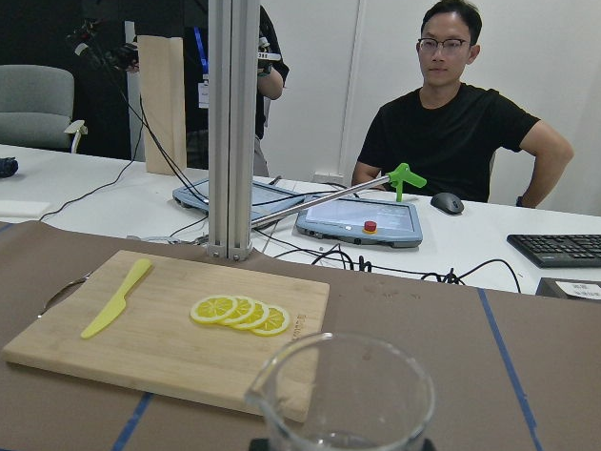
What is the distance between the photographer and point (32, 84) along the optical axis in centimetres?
235.0

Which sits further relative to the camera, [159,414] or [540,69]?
[540,69]

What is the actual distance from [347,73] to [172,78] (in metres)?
1.360

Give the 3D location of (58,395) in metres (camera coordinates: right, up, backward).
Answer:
(-0.245, -0.172, -0.447)

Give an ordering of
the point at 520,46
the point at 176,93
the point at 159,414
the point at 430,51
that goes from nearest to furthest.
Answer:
the point at 159,414, the point at 176,93, the point at 430,51, the point at 520,46

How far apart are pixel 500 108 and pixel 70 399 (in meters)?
1.434

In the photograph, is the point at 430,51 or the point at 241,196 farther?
the point at 430,51

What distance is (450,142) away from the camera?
1496 millimetres

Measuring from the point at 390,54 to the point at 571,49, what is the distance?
90.5cm

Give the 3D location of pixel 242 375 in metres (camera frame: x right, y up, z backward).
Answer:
(-0.062, -0.158, -0.468)

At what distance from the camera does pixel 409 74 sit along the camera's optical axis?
2.354 m

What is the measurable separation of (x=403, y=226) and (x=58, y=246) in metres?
0.731

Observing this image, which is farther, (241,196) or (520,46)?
(520,46)

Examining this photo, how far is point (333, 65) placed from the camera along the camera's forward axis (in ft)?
7.829

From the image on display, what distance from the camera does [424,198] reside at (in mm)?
1332

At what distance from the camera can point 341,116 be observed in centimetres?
249.4

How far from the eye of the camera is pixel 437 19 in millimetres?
1371

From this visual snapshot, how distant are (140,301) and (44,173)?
0.945 meters

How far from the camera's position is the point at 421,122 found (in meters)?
1.525

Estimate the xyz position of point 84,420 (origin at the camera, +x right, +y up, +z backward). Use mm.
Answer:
(-208, -187, -424)

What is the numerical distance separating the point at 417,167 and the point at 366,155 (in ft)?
0.640

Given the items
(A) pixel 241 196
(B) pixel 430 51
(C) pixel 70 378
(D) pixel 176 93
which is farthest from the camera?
(B) pixel 430 51

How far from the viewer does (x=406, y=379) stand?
6.63 inches
